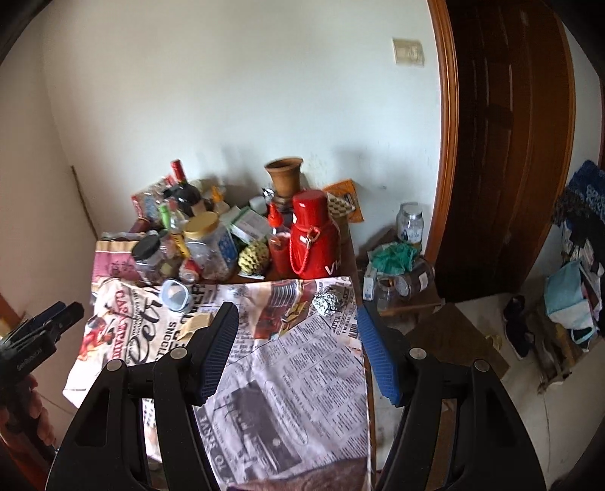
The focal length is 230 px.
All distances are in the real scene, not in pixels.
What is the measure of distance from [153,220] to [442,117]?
1.077m

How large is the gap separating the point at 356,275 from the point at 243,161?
19.11 inches

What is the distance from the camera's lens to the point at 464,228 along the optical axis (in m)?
1.445

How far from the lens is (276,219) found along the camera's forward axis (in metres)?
0.478

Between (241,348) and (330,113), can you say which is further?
(330,113)

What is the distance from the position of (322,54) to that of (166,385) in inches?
28.34

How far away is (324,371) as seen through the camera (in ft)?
1.142

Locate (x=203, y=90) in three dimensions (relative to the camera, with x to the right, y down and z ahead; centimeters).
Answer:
(-27.8, -47.9, 53.6)

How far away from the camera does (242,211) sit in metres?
0.625

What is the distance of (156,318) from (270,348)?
313 millimetres

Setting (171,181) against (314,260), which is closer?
(314,260)

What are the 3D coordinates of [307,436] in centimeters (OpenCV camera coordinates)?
(1.6, 27.6, 26.3)

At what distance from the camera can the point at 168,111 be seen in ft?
1.864

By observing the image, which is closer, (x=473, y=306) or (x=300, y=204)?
(x=300, y=204)

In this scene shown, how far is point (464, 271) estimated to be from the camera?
129.8 centimetres

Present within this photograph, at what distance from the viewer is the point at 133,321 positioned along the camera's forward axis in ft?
1.581

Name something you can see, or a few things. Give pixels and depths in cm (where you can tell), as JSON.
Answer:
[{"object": "clay vase", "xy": [284, 177], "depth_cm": 47.9}, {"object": "wooden door", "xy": [507, 152]}]

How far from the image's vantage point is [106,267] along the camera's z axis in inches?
22.51
